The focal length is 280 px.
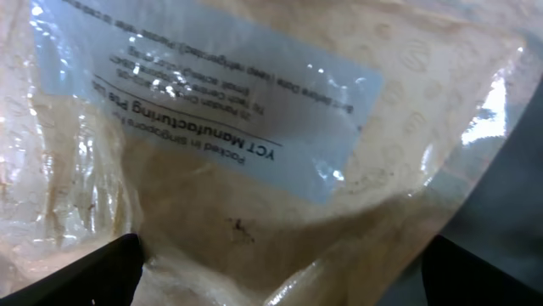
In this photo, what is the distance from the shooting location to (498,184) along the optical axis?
0.09 metres

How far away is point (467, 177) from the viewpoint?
0.09m

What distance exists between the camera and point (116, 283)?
0.09 m

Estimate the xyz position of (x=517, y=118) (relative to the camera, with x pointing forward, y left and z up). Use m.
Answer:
(0.089, -0.080, 0.012)

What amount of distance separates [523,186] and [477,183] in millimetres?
15

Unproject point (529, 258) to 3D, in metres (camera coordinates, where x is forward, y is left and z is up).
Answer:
(0.095, -0.089, -0.036)

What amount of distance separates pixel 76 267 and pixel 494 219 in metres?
0.13

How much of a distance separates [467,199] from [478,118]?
2.8 cm

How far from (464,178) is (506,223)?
23mm

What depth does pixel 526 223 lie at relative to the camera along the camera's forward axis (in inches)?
3.67

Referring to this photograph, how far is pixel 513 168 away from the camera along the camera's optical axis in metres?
0.09

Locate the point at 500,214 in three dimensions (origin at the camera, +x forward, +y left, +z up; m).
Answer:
(0.094, -0.078, -0.021)

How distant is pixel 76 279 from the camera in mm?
69

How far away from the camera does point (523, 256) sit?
95mm

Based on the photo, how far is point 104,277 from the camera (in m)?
0.08

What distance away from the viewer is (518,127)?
3.52 inches
